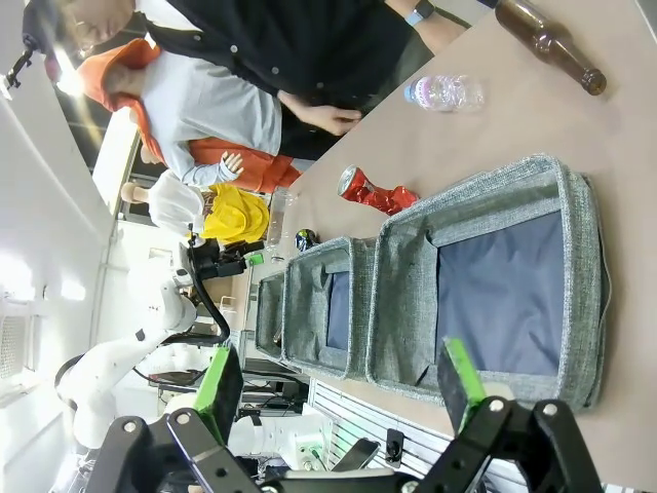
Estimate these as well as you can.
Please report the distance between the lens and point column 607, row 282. 25.2cm
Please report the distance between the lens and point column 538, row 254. 33.7cm
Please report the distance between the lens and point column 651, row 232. 22.8cm
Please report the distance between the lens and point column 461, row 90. 45.3cm
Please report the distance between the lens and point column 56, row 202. 289.1cm
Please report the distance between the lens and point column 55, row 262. 305.6cm
